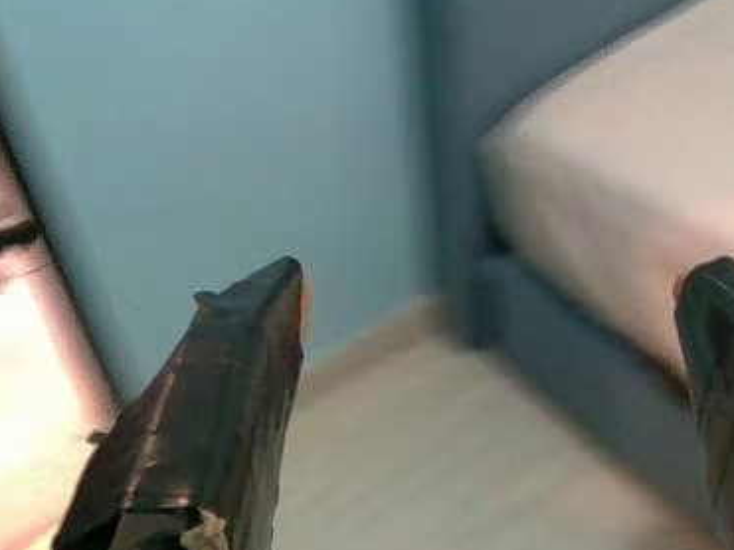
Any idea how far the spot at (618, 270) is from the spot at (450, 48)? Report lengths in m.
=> 0.29 metres
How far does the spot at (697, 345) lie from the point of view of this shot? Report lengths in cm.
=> 10 centimetres
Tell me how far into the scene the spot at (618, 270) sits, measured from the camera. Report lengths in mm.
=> 800 millimetres
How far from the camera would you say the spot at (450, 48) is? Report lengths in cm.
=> 83 centimetres
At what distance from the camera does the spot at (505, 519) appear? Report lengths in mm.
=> 955 millimetres
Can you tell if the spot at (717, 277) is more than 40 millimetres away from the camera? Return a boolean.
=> true
